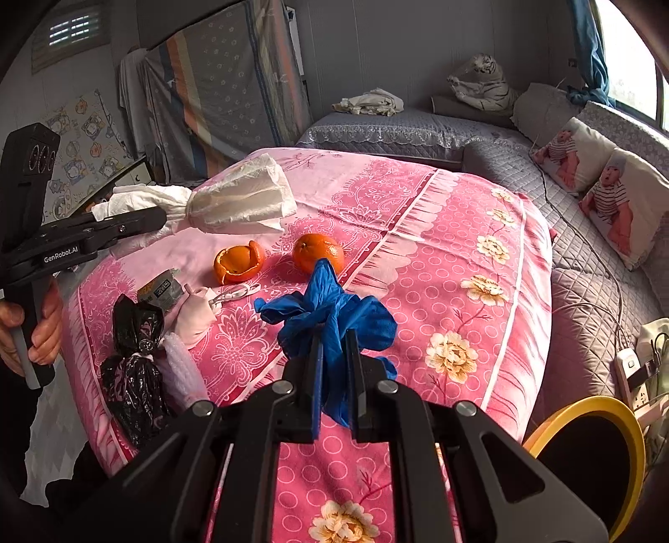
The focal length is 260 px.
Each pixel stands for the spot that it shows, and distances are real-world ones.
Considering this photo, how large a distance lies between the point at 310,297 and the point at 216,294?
0.20 meters

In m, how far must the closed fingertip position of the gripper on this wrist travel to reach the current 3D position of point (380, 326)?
0.03

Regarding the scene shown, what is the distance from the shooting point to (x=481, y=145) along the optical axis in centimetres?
101.4

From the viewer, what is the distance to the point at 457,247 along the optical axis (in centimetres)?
29.7

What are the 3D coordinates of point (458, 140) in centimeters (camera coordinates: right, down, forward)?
(68.2, -72.1, 116.4)

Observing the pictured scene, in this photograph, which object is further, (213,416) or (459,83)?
(459,83)

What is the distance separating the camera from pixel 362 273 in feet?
0.96

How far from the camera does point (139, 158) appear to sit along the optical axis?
2.14 meters

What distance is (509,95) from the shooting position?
4.326 feet

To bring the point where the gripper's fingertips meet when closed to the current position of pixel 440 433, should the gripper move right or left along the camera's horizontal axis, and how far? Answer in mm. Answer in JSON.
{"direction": "right", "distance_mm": 33}

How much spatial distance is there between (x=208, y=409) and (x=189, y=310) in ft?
0.67

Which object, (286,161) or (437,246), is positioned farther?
(286,161)

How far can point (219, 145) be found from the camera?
1.98 m

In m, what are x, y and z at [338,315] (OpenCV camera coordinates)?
(0.002, 0.022, 0.129)

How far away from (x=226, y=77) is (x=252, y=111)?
1.350 feet

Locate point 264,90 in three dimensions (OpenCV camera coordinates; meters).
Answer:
(-0.543, -1.405, 1.579)

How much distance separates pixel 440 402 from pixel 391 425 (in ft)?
0.46

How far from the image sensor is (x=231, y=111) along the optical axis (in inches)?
68.50

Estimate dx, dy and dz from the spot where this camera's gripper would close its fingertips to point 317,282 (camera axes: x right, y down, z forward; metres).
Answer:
(-0.011, -0.030, 0.028)

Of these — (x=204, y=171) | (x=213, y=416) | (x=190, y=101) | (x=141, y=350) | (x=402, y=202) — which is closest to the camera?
(x=213, y=416)

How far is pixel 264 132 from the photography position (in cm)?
183.7

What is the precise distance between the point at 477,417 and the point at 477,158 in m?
1.21

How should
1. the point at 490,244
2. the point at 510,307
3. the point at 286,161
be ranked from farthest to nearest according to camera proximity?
the point at 286,161 > the point at 490,244 > the point at 510,307

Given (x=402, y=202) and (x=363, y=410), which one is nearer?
(x=363, y=410)

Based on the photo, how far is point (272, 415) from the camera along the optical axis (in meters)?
0.07

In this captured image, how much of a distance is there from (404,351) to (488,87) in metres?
2.21

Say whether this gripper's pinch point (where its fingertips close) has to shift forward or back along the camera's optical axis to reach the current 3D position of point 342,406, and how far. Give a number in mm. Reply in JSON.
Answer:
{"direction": "back", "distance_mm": 20}
